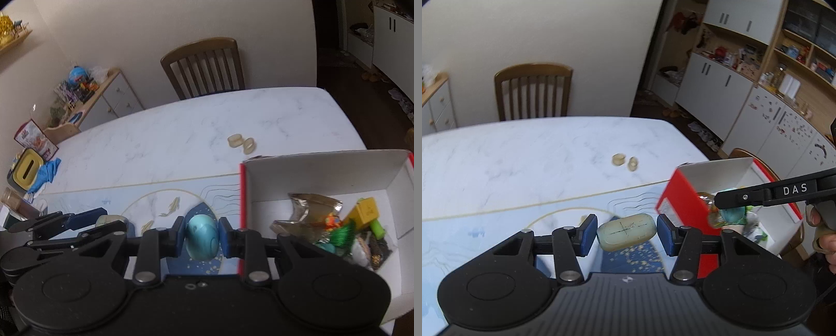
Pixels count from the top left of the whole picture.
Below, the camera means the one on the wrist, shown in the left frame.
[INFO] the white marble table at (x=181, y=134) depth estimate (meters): 0.487
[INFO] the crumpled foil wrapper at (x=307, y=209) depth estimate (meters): 0.236
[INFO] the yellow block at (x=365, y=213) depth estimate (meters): 0.179
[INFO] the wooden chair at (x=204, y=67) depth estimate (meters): 1.049
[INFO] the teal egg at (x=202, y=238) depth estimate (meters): 0.119
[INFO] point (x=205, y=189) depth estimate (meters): 0.370
